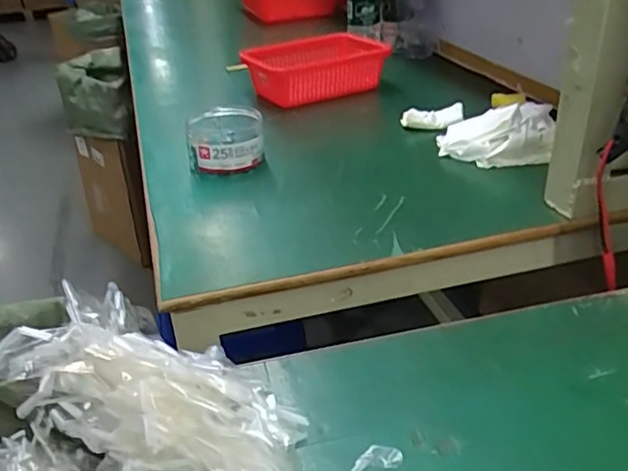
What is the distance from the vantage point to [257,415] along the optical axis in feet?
1.028

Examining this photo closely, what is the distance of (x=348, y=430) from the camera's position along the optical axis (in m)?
0.384

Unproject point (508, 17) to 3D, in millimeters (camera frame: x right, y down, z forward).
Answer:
(416, -469, 1307)

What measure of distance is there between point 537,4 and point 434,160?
2.305ft

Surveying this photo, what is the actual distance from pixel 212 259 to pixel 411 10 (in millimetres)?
912

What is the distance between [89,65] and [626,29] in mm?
1639

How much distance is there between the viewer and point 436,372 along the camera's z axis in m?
0.431

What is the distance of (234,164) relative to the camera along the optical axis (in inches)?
29.14

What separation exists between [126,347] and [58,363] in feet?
0.120

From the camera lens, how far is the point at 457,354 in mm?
449

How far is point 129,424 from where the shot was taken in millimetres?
341

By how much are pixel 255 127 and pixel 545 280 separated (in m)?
0.385

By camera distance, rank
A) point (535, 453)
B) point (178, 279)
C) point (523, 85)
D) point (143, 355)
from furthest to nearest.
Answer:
point (523, 85), point (178, 279), point (535, 453), point (143, 355)

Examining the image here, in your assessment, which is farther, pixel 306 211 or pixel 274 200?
pixel 274 200

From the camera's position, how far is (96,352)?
1.054 feet

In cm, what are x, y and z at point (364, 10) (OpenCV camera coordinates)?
(10.3, -46.7, 124.2)

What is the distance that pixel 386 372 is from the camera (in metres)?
0.428

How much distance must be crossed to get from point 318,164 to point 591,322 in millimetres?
374

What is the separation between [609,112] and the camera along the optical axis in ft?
1.887

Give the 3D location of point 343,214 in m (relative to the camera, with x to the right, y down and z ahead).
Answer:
(0.030, -0.021, 0.607)

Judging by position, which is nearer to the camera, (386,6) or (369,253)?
(369,253)

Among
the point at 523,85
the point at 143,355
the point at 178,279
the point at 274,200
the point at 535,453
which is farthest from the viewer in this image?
the point at 523,85

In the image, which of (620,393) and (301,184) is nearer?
(620,393)
